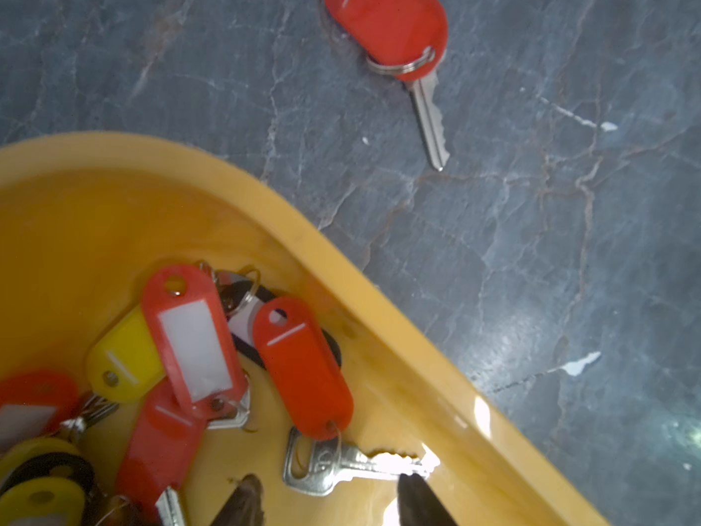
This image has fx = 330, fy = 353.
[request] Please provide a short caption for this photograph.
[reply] Tagged keys in and beside a yellow container
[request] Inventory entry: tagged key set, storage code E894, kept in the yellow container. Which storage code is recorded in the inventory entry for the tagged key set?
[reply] The recorded storage code is E894.
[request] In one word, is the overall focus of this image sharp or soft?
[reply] Soft
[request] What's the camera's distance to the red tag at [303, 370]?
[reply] 112 mm.
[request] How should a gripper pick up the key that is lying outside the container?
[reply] It should grasp the flat plastic tag gently and lift it straight up from the surface.
